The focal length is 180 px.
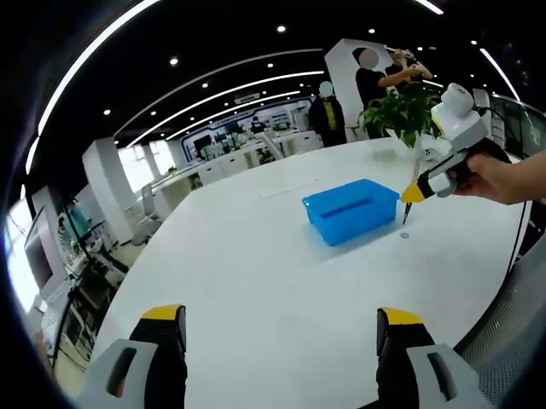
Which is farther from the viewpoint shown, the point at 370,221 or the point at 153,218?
the point at 153,218

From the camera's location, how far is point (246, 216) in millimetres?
505

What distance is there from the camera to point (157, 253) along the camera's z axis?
1.530 ft

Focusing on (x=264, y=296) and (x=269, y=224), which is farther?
(x=269, y=224)

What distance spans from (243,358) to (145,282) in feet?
1.172

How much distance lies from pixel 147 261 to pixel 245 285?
0.404m

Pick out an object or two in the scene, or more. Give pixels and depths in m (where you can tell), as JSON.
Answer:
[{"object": "tweezers", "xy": [406, 212]}, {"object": "container", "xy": [351, 209], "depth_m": 0.385}, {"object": "potted plant", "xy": [408, 107], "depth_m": 0.433}, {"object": "small washer", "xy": [404, 234], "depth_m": 0.270}]

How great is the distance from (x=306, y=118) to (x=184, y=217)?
2941mm

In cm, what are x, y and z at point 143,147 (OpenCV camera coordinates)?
(-459.4, -244.0, 424.9)

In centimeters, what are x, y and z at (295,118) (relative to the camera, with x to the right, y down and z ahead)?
(24.1, -196.9, 301.0)

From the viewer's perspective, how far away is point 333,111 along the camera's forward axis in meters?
2.094

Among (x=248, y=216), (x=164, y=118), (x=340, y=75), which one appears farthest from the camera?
(x=164, y=118)

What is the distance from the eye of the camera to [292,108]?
463.3 centimetres

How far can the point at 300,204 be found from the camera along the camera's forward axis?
47.5cm

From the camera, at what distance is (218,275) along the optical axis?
1.039 feet

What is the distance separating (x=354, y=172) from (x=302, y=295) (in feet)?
1.637

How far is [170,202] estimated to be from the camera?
106.97 inches

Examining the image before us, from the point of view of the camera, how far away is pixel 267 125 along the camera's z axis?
4782 mm
